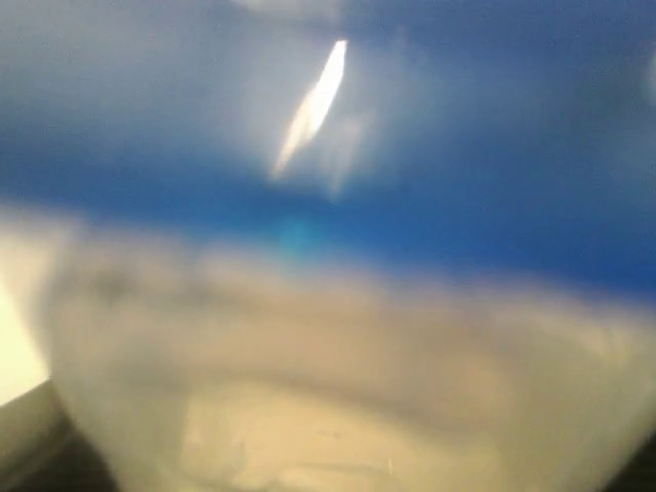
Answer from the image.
For this image, determine the depth of the surface at (x=655, y=158).
[1] 10 in
[2] 20 in
1
